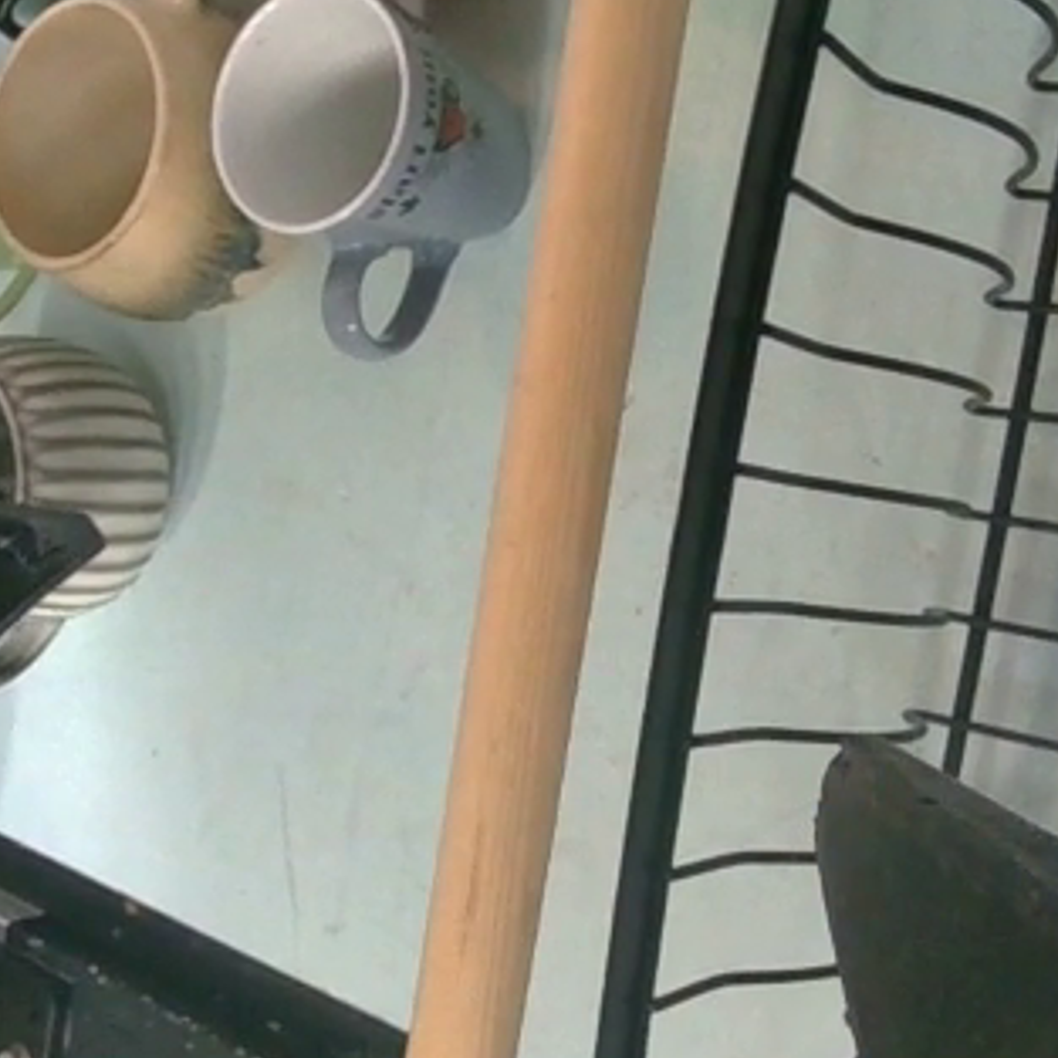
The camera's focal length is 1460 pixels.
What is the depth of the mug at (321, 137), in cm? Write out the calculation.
Real span ≈ 8.5 cm
Opposite edges: (227, 58), (455, 249)
Span in pixels = √((455 − 227)² + (249 − 58)²) = 297 px
Distance = focal length × real span / span in pixels = 1460 × 8.5 / 297 = 41.8 cm
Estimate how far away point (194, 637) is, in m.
0.542
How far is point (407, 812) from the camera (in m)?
0.490
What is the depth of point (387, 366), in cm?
49.1
